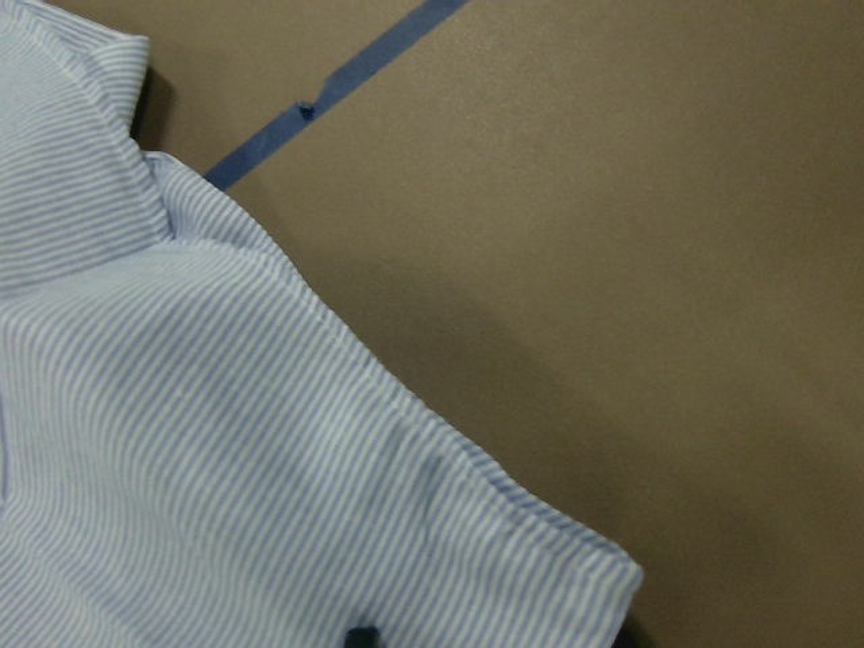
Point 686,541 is 0.0 inches above the table.
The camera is 6.5 inches above the table.
